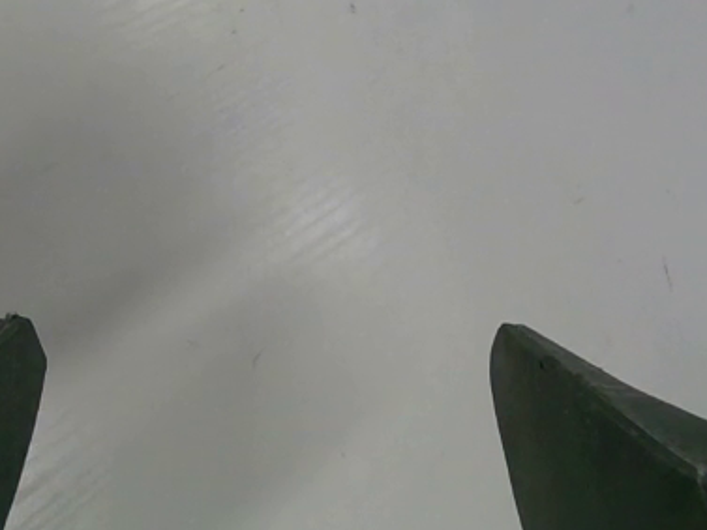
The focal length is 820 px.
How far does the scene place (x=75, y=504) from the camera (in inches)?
8.38

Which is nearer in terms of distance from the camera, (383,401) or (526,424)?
(526,424)

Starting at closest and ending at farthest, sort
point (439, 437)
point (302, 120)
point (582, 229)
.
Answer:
point (302, 120), point (439, 437), point (582, 229)

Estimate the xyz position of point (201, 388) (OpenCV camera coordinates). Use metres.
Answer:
(-0.044, 0.036, 0.234)

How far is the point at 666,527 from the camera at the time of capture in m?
0.08

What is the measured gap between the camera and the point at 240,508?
0.24m

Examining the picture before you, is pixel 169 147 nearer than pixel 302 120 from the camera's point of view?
Yes

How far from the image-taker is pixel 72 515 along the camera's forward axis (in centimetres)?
21.2

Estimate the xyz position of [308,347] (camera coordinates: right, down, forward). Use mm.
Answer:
(-15, 26, 255)

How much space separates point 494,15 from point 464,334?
0.12m

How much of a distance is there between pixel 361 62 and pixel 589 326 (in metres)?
0.15

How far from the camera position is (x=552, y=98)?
1.045 ft

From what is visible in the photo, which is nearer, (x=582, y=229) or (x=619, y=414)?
(x=619, y=414)

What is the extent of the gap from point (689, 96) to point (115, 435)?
11.41 inches

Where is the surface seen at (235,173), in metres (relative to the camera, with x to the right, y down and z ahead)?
(-0.035, -0.027, 0.238)

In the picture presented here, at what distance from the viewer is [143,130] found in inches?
8.71

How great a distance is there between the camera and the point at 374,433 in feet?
0.89

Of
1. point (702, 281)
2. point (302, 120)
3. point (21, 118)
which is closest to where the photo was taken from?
point (21, 118)

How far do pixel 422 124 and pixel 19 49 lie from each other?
13.6 centimetres

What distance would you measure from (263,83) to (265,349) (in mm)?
80

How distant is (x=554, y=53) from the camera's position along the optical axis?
31.9cm

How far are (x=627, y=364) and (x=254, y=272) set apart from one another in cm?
18.3

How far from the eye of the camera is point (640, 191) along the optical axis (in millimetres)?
353
